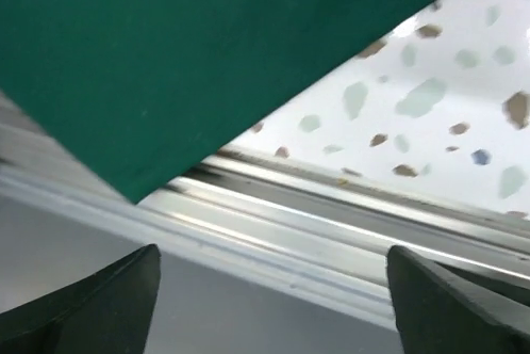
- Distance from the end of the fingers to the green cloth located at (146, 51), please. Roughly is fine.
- 18 cm
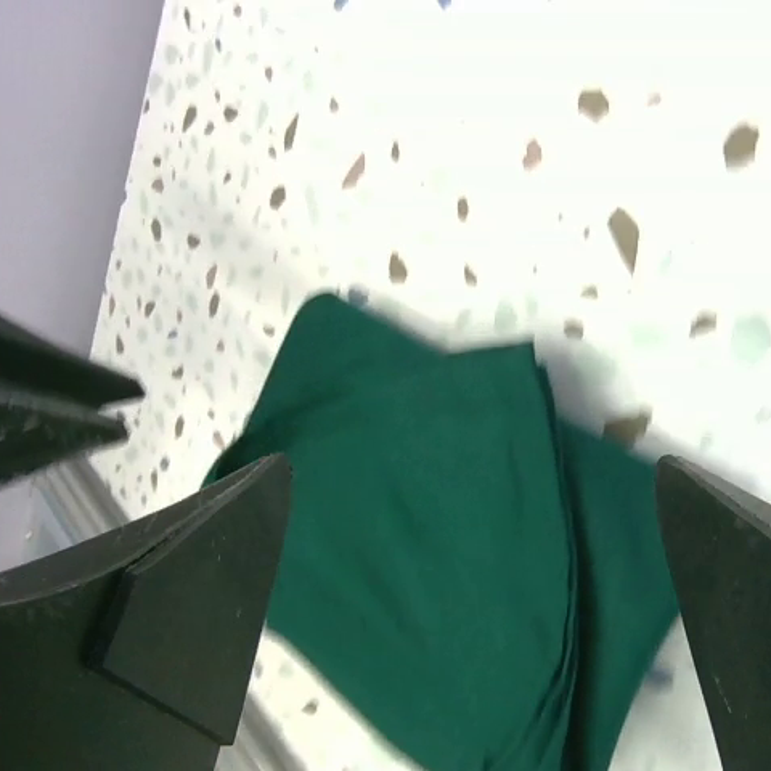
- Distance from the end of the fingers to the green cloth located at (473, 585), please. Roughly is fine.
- 16 cm
